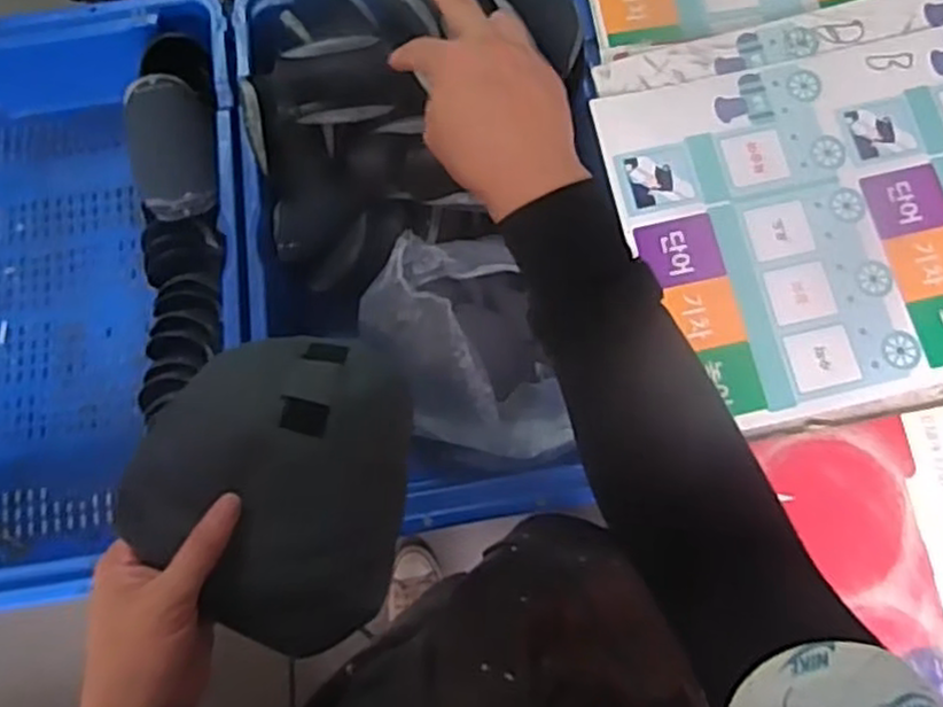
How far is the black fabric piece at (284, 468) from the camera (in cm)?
50.6
